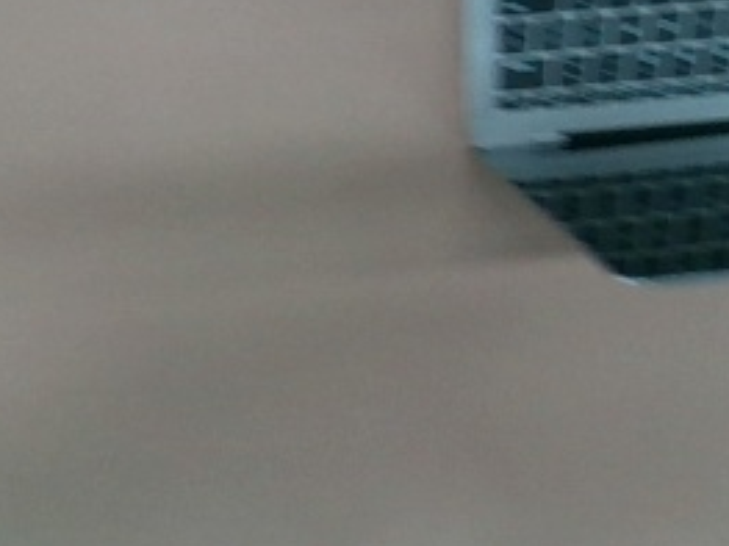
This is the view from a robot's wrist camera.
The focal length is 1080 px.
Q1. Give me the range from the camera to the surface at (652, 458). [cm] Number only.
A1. 63.2

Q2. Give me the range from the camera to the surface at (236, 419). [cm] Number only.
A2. 57.9

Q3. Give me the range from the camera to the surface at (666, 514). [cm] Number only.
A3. 64.7

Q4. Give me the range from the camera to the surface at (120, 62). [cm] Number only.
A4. 50.3

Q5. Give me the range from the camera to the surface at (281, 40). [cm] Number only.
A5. 51.3

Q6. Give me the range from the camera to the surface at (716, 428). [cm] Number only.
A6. 63.2

